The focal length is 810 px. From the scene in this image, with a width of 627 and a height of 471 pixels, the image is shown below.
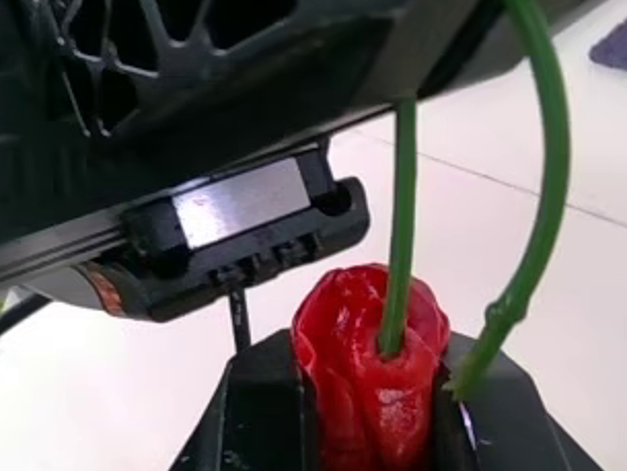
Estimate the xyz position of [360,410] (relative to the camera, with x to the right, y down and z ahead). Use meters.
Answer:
(0.004, 0.017, 0.076)

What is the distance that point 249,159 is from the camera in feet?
0.304

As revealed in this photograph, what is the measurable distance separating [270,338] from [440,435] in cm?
2.1

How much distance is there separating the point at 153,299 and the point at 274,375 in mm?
32

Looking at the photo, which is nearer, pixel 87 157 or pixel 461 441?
pixel 461 441

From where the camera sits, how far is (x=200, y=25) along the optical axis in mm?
65

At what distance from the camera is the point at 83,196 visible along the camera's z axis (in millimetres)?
98

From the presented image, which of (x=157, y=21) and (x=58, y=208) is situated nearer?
(x=157, y=21)

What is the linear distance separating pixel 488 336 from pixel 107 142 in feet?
0.160

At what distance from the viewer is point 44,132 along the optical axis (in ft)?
0.319

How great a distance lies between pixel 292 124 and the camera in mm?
72

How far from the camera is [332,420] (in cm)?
7.7

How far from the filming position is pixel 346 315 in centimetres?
8.0

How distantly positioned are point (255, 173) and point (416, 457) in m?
0.046

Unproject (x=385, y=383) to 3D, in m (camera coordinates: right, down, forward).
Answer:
(0.007, 0.014, 0.076)

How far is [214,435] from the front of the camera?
2.71 inches

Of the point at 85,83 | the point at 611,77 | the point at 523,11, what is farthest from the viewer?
the point at 611,77
